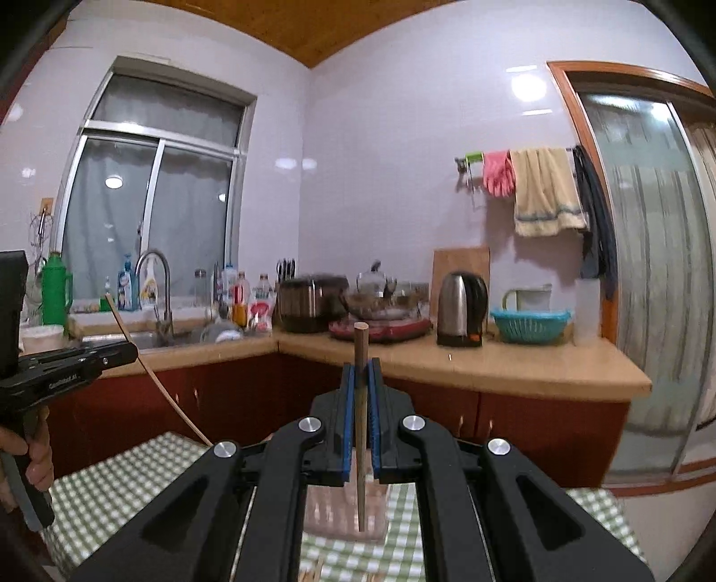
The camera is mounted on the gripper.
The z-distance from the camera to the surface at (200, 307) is 1.29 metres.
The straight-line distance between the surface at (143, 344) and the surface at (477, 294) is 1.20 metres.
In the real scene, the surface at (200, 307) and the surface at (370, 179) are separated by 1.16 metres, point to point.
